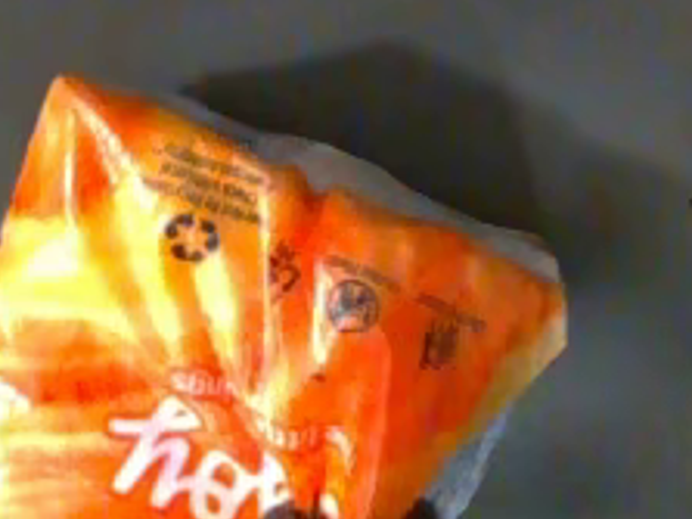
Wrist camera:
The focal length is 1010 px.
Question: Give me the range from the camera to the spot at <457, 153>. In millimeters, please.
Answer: Roughly 106 mm.

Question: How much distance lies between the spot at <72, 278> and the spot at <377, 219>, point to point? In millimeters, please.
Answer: approx 28 mm

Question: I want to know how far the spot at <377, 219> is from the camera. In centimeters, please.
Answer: Somewhere near 9.0 cm.

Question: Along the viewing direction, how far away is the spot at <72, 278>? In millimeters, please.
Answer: Roughly 93 mm from the viewpoint.

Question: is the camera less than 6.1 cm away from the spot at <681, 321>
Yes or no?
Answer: No

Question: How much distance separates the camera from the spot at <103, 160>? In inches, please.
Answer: Close to 3.6 in.

